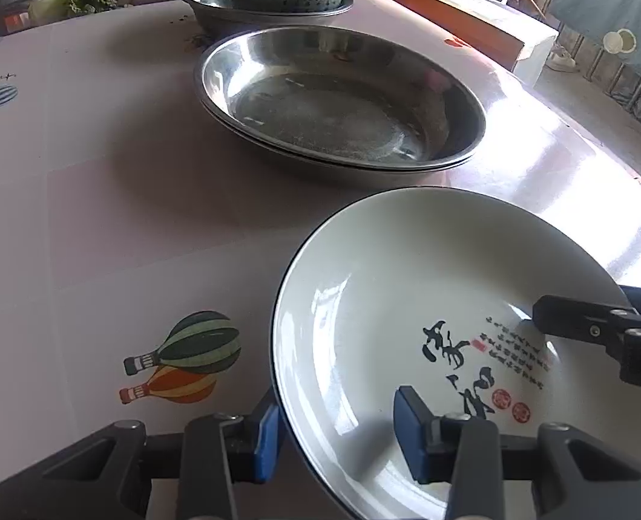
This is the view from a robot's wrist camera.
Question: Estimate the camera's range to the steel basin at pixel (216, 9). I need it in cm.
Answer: Roughly 33.5 cm.

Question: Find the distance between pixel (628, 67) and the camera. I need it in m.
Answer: Estimated at 1.822 m.

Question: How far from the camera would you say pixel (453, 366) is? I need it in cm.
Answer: It's 18.3 cm away.

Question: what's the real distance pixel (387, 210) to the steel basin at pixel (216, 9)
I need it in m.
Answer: Roughly 0.261 m in a straight line.

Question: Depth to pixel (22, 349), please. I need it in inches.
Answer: Maybe 6.5 in.

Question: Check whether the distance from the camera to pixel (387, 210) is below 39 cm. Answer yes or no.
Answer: Yes.

